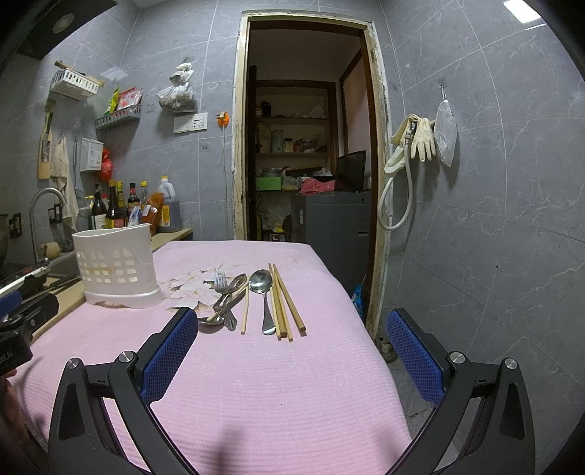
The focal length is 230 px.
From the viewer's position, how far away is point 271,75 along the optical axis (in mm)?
1832

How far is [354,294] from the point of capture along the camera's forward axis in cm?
142.2

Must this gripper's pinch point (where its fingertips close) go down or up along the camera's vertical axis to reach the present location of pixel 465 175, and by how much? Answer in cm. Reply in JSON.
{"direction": "up", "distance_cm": 28.0}

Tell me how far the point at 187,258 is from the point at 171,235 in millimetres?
387

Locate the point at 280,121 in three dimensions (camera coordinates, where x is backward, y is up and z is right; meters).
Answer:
(-2.059, 1.258, -0.094)

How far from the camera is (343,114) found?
1.88 m

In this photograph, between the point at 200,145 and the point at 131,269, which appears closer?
the point at 131,269

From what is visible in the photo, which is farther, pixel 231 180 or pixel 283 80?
pixel 283 80

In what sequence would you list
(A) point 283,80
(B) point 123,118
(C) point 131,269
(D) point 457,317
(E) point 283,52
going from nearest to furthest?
(C) point 131,269
(D) point 457,317
(B) point 123,118
(E) point 283,52
(A) point 283,80

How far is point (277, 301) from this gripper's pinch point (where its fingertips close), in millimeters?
197

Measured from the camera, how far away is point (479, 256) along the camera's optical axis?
0.55 metres

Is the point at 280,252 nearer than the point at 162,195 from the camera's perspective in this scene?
Yes

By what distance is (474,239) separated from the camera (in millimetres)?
575

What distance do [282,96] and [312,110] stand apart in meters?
0.35

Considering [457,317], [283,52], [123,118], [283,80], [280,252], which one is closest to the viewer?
[280,252]

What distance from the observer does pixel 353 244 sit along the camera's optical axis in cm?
145.4

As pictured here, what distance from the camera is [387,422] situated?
0.414ft

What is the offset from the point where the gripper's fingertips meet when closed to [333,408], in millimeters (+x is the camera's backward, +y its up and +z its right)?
(-20, -101, 35)

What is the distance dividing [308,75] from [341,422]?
2.56 m

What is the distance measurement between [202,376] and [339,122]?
7.620ft

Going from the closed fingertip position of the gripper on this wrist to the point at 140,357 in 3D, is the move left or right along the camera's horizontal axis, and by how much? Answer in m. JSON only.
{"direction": "left", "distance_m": 0.058}

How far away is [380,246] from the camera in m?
1.10

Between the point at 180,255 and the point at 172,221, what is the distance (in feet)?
1.33

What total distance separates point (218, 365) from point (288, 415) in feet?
0.30

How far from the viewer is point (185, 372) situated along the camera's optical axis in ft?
0.60

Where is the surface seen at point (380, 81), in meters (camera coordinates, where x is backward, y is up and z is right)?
(-0.868, 0.840, 0.468)

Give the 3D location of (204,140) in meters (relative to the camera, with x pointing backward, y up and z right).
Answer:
(-0.891, 0.470, -0.388)
